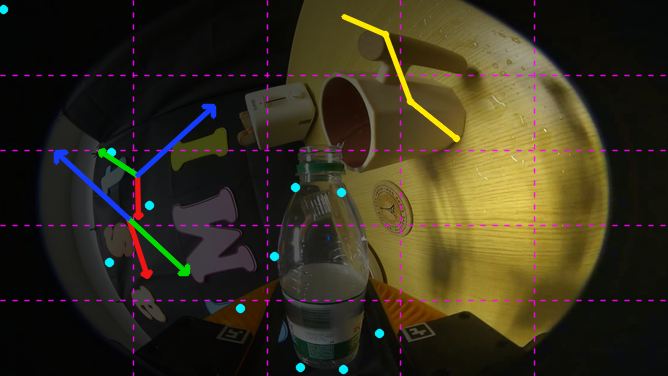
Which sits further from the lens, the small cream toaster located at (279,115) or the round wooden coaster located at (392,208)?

the small cream toaster

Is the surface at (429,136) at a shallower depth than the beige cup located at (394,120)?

No.

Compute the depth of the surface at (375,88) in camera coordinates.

92 mm, roughly.

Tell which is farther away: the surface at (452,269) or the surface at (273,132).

The surface at (273,132), I'd say.

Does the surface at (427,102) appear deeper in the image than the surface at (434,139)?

No.

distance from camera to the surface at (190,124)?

I'd say 686 mm.

